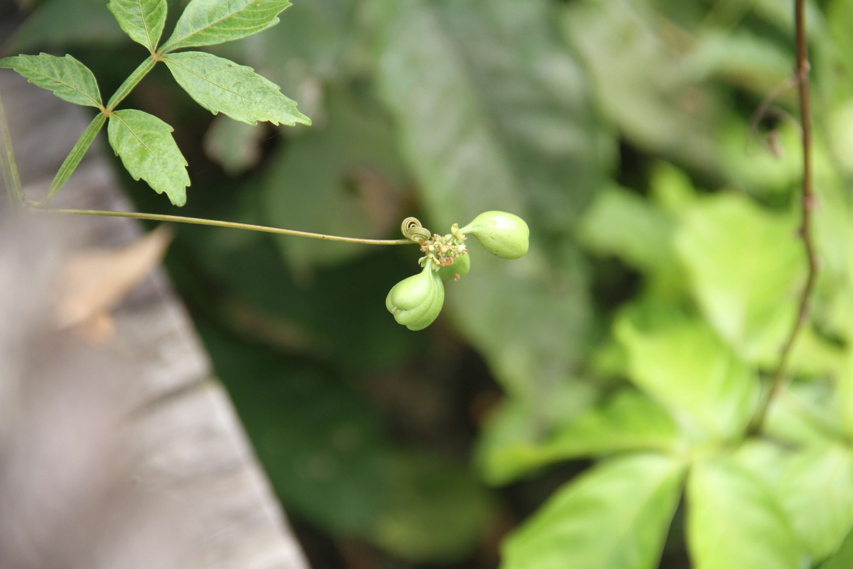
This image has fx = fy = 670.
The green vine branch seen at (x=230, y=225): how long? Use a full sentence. Measured end to end, the green vine branch seen at (x=230, y=225) is approximately 4 inches.
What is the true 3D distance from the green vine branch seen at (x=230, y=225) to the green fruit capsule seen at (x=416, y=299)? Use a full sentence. The green fruit capsule seen at (x=416, y=299) lies at a distance from the green vine branch seen at (x=230, y=225) of about 2 inches.
